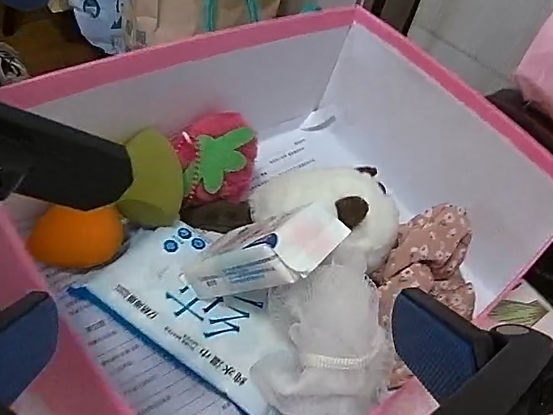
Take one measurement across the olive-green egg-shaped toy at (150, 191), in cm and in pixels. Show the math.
Actual size ≈ 5.5 cm
Endpoints: (146, 228), (157, 131)
Apparent size = sqrt((157 - 146)^2 + (228 - 131)^2) = 98 px
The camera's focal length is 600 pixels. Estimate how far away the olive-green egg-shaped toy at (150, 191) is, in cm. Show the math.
Distance = focal length * actual size / apparent size = 600 * 5.5 / 98 = 33.7 cm
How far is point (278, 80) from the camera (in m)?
0.395
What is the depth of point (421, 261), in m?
0.310
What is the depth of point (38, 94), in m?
0.270
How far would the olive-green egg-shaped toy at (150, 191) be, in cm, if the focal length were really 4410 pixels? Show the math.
Distance = focal length * actual size / apparent size = 4410 * 5.5 / 98 = 247.5 cm
